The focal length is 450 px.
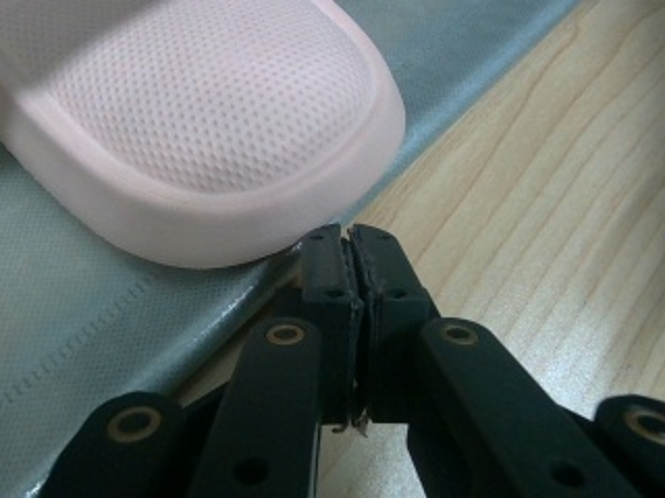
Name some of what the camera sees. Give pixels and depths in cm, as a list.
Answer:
- pink slipper (175, 125): 9.5 cm

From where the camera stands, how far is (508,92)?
159 mm

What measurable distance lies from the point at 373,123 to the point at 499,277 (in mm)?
57

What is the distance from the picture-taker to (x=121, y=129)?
0.308ft

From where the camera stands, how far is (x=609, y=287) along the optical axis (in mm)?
132

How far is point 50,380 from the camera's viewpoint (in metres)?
0.097

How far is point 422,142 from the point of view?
14.0cm

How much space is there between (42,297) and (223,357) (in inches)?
1.84

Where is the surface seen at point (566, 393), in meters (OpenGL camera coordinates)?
(0.059, -0.037, -0.117)

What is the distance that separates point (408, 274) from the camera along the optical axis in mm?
85

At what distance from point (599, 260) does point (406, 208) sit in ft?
0.190

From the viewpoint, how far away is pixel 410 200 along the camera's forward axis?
0.443 feet

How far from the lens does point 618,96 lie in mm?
165

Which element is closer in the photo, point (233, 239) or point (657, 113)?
point (233, 239)

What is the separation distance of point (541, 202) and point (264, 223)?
91 millimetres

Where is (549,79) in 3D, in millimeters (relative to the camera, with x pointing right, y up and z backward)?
(77, 60, -164)

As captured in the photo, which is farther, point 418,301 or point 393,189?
point 393,189
